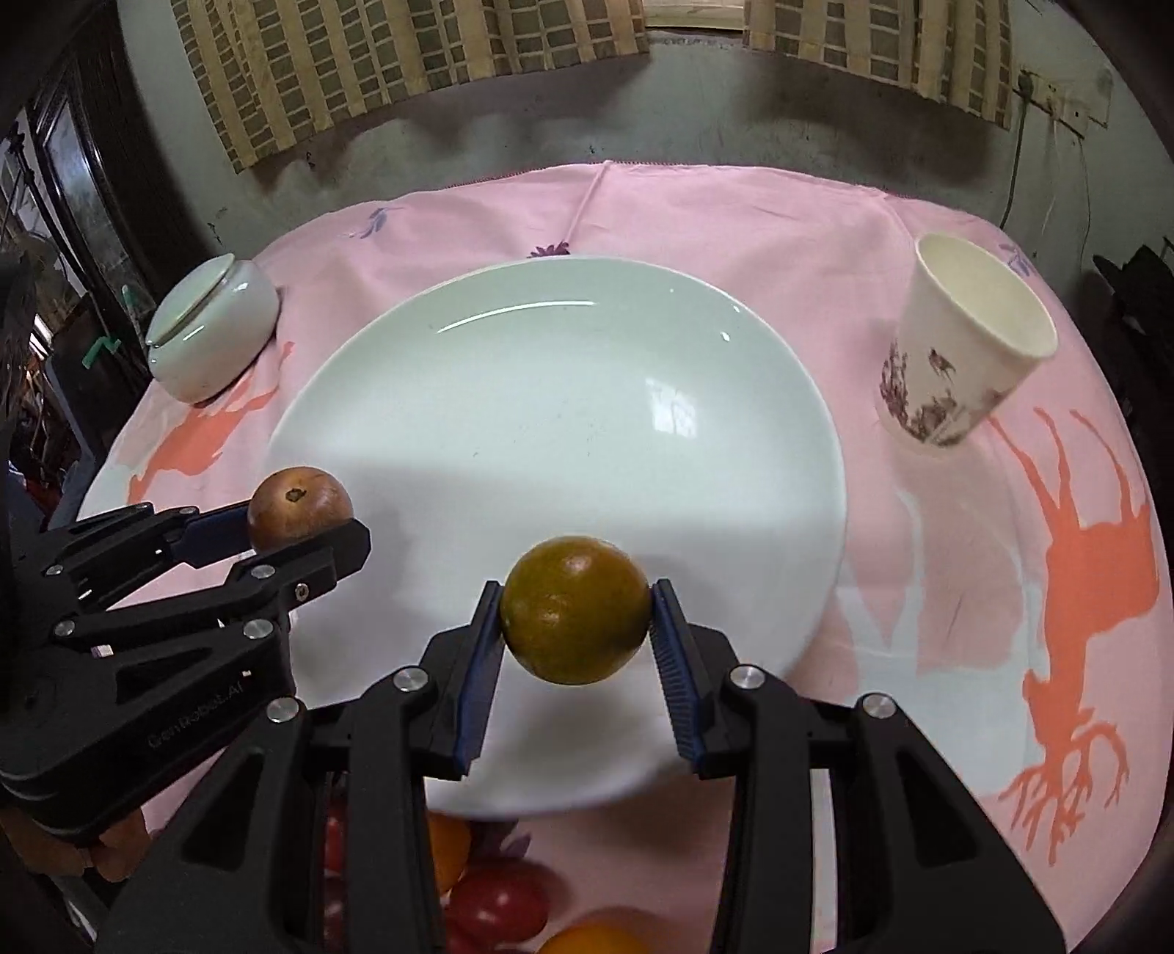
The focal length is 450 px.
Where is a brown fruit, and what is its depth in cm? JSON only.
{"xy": [295, 505], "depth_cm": 13.0}
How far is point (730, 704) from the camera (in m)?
0.070
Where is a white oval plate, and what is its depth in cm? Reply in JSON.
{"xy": [519, 405], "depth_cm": 21.1}
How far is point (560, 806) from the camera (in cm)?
9.8
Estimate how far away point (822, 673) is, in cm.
13.3
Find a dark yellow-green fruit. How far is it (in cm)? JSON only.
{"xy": [577, 601], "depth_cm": 9.8}
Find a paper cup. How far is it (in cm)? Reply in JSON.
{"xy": [927, 395], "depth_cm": 14.1}
